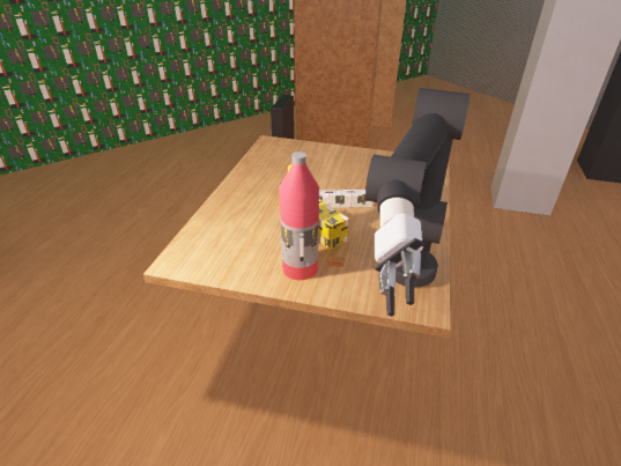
I'd like the distance from the camera to the box located at <332, 226>. A rough figure will do. Tell me briefly.
Estimated at 1.1 m.
How do the point at <324, 193> and the bottle located at <300, 220> compare, which is closer to the camera? Tell me briefly.
That's the bottle located at <300, 220>.
am i right that the point at <510, 155> is further from camera than the point at <350, 161>
Write 1 for yes and 0 for no.
1
Is the point at <471, 222> more remote from the camera than the point at <435, 185>? Write 1 for yes and 0 for no.
1
the depth at the point at <309, 242>? A rough figure will do. Tell me briefly.
It's about 1.0 m away.
How far away does the point at <353, 202> sit from the point where this was shot? A rough figure will do. Tell me briefly.
1.3 m.
